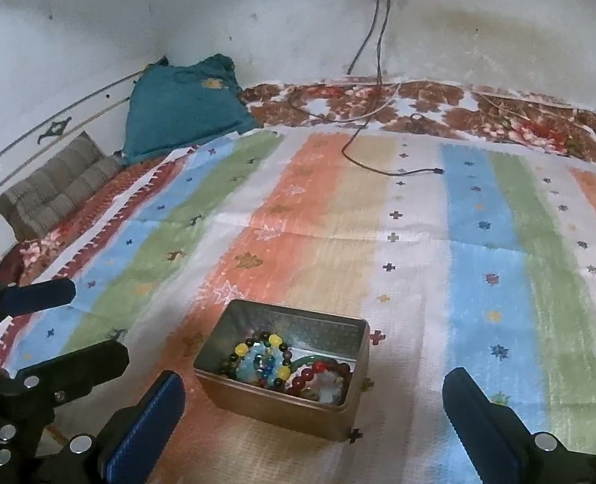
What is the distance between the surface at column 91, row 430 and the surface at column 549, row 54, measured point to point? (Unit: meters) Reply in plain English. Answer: The estimated distance from the surface at column 549, row 54 to the surface at column 91, row 430 is 1.371 metres.
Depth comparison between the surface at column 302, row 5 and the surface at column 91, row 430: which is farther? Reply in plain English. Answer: As for the surface at column 302, row 5 and the surface at column 91, row 430, the farther away is the surface at column 302, row 5.
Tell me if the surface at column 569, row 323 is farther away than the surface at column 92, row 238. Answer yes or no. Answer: No.
